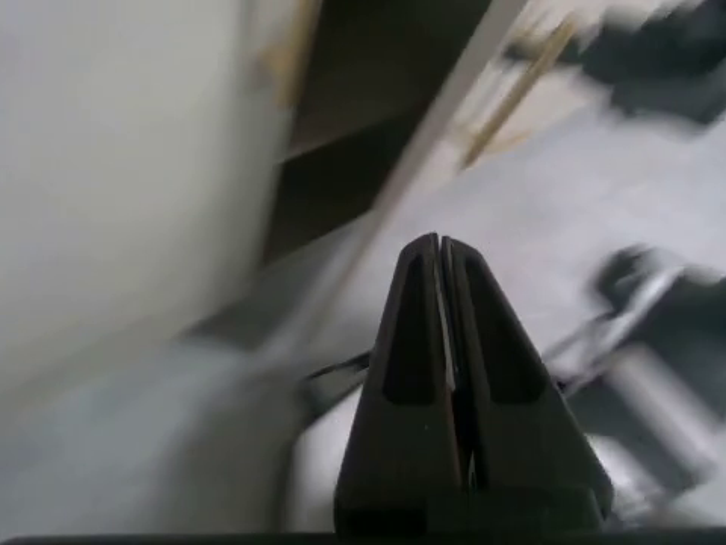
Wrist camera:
Out of pixel (218, 62) and pixel (542, 215), which one is the farther away?
Options: pixel (542, 215) | pixel (218, 62)
Answer: pixel (542, 215)
the depth at pixel (34, 479)?
Options: 0.666 meters | 5.296 meters | 2.653 meters | 1.329 meters
Answer: 0.666 meters
How far away from the viewer does pixel (581, 165) sit?
Options: 2.722 meters | 12.244 meters | 1.284 meters | 5.773 meters
Answer: 1.284 meters
Find the distance between pixel (155, 476) and the camera.
Options: 0.180 meters | 0.713 meters | 1.417 meters | 0.358 meters
Answer: 0.713 meters
Need to know the nearer one: pixel (548, 188) or pixel (445, 223).
Options: pixel (548, 188) | pixel (445, 223)
Answer: pixel (445, 223)
